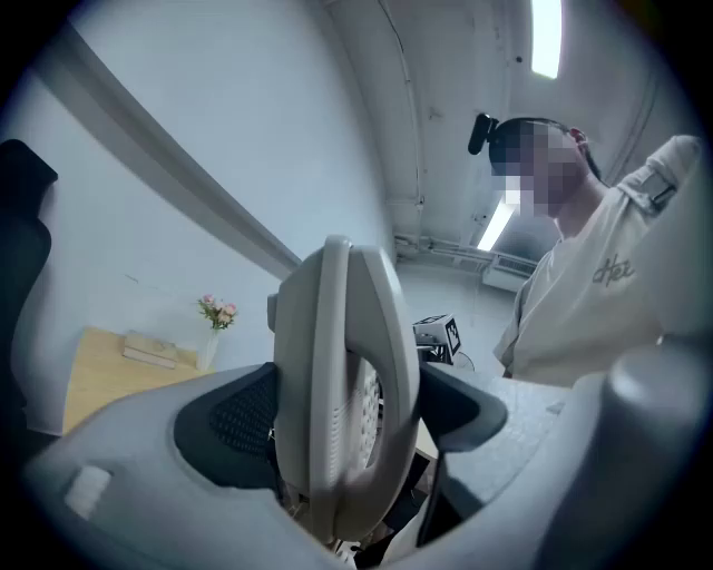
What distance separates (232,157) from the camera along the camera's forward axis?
51.3 cm

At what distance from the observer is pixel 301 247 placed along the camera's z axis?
1029mm

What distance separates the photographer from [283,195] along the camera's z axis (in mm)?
813

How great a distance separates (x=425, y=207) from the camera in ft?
7.670

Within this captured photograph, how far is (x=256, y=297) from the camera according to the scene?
987 mm

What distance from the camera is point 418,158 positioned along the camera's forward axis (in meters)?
1.489

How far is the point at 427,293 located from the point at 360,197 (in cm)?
236.8

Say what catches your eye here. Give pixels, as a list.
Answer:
- telephone (335, 357)

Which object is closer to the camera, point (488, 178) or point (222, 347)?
point (222, 347)

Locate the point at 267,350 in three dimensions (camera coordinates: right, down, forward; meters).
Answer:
(-0.655, 0.500, 1.129)

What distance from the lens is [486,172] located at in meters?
1.473

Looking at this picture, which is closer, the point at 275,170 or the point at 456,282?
the point at 275,170

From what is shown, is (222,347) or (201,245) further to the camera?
(222,347)

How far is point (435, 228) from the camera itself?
2638 mm

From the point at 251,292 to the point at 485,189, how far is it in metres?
2.719

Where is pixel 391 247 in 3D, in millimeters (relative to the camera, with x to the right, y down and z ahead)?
(647, -647, 2958)

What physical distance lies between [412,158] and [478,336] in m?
3.072

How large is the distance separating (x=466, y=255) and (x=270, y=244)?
3117 mm
